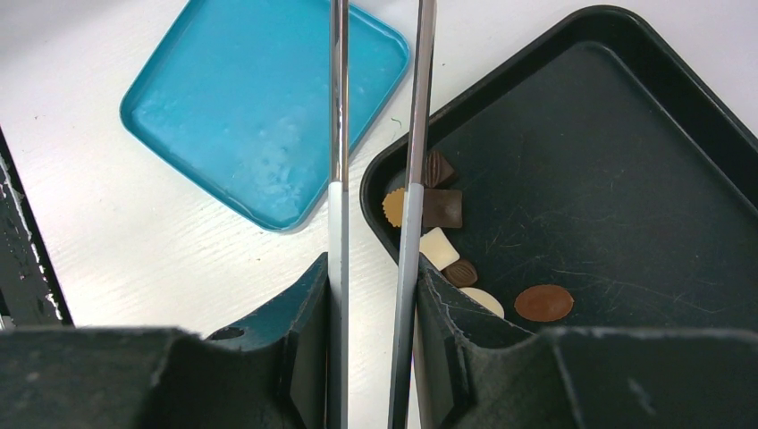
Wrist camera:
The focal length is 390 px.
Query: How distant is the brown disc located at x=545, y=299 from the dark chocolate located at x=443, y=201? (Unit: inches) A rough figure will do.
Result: 4 in.
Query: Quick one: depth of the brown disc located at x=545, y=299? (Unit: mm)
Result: 264 mm.
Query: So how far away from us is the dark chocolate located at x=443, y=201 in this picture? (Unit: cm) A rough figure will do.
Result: 27 cm.
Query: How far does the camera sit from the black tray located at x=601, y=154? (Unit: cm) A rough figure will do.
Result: 28 cm.
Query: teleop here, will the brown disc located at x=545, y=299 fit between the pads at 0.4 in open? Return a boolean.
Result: False
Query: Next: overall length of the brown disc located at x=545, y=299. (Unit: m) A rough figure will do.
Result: 0.04 m.
